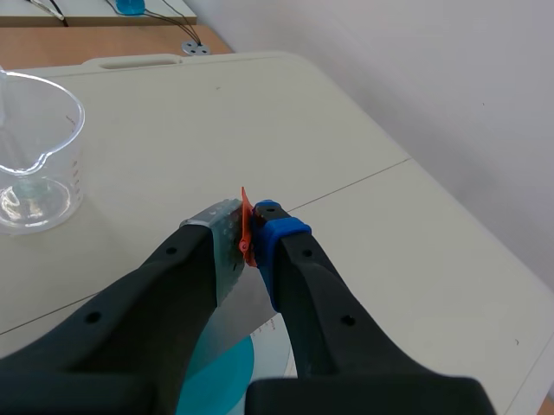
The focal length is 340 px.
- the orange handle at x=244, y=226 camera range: 127 millimetres
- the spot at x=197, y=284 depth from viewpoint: 95 millimetres
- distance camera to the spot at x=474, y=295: 349 millimetres
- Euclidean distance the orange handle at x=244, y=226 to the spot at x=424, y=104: 549 millimetres
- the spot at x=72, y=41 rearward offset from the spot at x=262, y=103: 293 millimetres
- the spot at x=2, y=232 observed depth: 243 millimetres
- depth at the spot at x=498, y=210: 538 millimetres
